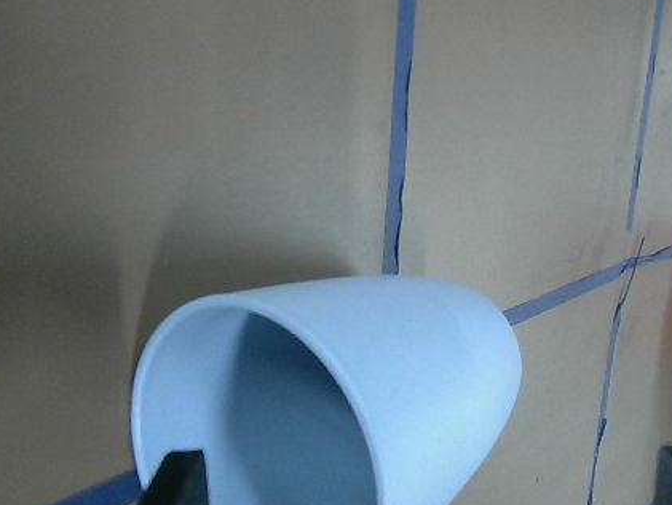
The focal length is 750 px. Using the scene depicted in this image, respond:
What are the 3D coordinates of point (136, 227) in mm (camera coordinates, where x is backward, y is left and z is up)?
(-192, 50, 6)

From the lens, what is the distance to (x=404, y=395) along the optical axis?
168 millimetres

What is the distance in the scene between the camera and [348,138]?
0.246 meters

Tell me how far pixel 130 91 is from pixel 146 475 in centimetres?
9.8

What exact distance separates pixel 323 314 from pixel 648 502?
56.6cm

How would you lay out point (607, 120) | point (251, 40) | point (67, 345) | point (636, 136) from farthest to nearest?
point (636, 136) → point (607, 120) → point (251, 40) → point (67, 345)

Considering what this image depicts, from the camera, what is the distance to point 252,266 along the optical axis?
0.735ft

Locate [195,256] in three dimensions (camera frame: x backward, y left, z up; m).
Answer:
(-0.208, 0.038, -0.001)

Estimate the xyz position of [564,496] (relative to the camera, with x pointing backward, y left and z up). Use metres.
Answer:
(-0.461, -0.144, -0.154)

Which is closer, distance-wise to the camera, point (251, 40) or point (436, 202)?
point (251, 40)

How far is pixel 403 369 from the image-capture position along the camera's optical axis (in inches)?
6.79

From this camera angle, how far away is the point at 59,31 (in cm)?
16.9

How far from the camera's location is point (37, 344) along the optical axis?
178mm

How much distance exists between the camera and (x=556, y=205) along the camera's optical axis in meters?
0.373

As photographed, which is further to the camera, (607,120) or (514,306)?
(607,120)

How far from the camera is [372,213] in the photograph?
10.33 inches

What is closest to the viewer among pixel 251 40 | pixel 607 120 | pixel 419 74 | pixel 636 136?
pixel 251 40

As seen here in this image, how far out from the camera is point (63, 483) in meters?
0.189

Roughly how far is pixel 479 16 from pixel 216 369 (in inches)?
6.83

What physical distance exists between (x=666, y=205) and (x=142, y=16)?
423mm

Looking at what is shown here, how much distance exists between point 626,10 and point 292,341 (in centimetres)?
28.0

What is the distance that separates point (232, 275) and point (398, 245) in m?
0.079

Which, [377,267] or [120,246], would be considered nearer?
[120,246]
